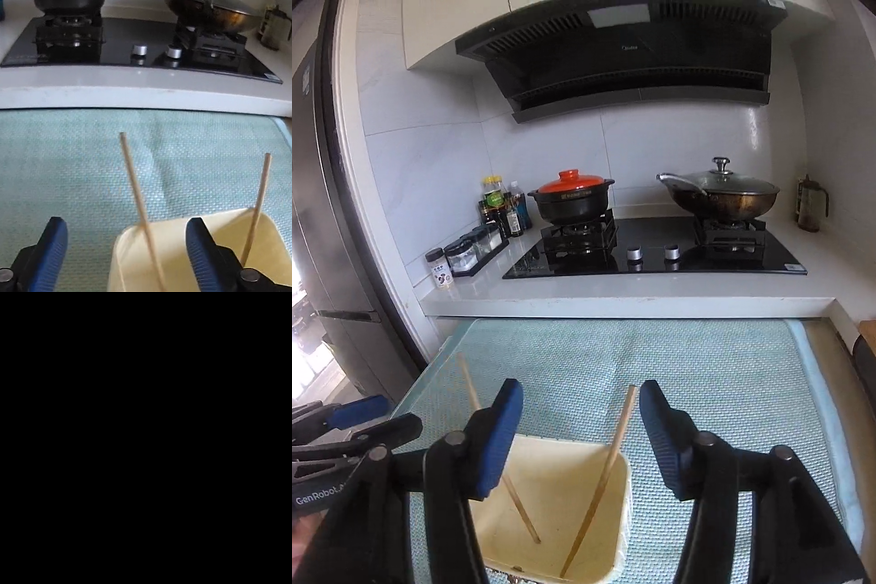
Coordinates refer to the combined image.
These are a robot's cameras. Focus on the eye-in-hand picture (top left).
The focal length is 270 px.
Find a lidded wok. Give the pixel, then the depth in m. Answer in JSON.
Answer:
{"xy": [213, 4], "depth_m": 0.605}

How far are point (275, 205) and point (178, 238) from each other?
0.912 feet

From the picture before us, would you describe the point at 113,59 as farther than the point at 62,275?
Yes

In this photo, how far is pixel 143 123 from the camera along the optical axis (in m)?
0.523

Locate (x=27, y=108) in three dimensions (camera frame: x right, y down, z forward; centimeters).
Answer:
(-24.0, -8.0, 50.4)

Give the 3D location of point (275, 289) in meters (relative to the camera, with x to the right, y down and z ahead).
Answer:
(0.045, 0.047, 0.072)

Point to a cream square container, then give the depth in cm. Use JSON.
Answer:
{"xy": [278, 249], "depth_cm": 22.1}

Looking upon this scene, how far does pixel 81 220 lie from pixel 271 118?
527mm

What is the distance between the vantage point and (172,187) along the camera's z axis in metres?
0.421

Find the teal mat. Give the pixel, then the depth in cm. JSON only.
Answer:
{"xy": [41, 172], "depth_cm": 39.8}

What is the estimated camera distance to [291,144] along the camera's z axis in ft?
1.873

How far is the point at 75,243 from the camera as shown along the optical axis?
0.322 metres

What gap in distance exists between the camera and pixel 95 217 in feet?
1.166

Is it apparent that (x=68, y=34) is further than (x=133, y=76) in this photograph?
Yes

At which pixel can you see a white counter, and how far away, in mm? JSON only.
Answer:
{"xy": [84, 94], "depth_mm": 508}

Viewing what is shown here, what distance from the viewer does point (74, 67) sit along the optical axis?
0.555 m

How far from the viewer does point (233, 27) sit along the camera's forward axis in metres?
0.674

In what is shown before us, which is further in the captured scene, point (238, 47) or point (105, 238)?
point (238, 47)

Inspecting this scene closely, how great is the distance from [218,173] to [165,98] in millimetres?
192

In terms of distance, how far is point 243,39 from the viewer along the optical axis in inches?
29.74

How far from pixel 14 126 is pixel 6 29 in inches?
19.20
